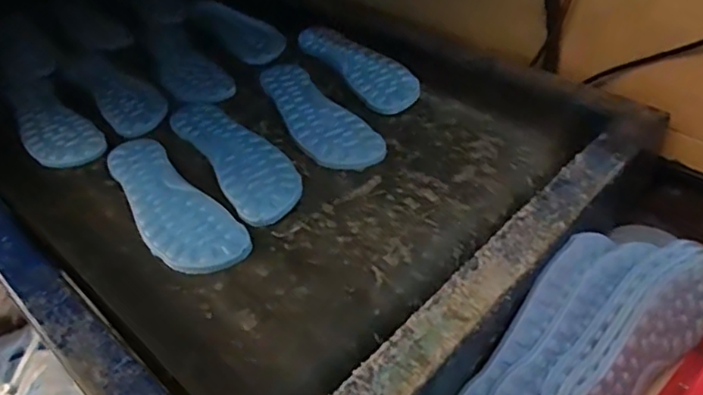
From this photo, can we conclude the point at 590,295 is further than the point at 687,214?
No

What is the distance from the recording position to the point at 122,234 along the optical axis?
1.864 feet

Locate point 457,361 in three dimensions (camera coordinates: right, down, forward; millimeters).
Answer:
(81, 125, 456)

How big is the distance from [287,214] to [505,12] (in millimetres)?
454

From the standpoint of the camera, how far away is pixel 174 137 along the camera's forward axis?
68.6 centimetres

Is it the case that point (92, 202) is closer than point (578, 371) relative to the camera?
No

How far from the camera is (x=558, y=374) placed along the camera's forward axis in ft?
1.589

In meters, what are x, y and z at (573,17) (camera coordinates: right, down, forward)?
(0.253, -0.205, 0.673)

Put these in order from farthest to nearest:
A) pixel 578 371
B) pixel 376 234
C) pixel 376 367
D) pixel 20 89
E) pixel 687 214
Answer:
pixel 20 89 → pixel 687 214 → pixel 376 234 → pixel 578 371 → pixel 376 367

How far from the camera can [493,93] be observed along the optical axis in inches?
27.32

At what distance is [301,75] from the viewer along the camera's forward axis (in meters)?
0.764

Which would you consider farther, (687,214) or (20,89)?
(20,89)

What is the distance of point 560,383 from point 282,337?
0.744 ft

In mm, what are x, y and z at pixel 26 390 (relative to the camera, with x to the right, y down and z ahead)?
(-452, 269, 825)

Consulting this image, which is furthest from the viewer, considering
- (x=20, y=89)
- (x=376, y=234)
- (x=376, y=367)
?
(x=20, y=89)

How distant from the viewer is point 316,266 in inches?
20.63

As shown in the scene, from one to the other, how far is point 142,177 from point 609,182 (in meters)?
0.474

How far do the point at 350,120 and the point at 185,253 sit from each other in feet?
0.786

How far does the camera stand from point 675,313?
0.513m

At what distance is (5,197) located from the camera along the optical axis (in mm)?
630

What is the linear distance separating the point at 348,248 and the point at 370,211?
52mm

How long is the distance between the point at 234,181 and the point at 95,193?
5.90 inches

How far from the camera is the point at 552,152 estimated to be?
63.3cm
